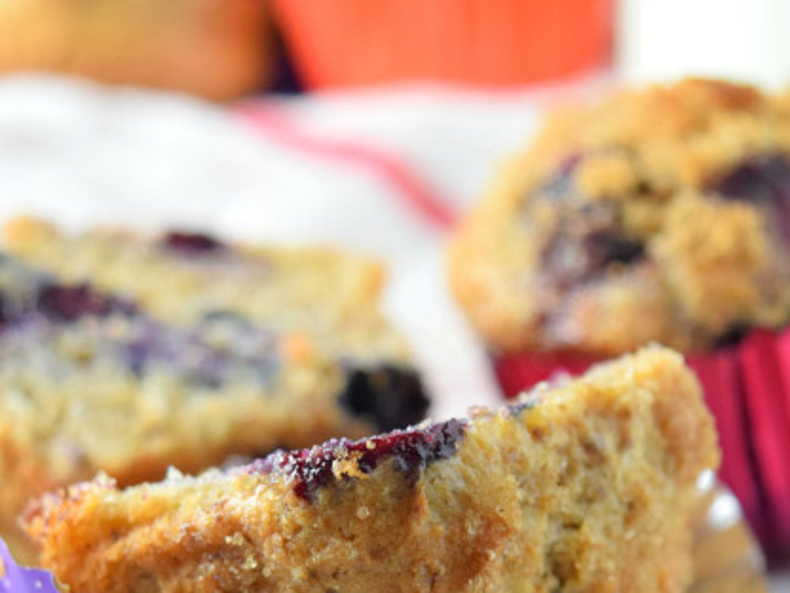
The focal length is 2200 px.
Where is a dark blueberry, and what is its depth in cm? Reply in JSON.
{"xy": [367, 455], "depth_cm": 20.2}
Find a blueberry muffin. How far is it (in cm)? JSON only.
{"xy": [418, 565], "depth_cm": 20.4}
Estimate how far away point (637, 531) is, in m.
0.218
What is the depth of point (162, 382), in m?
0.256
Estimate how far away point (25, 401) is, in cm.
24.8
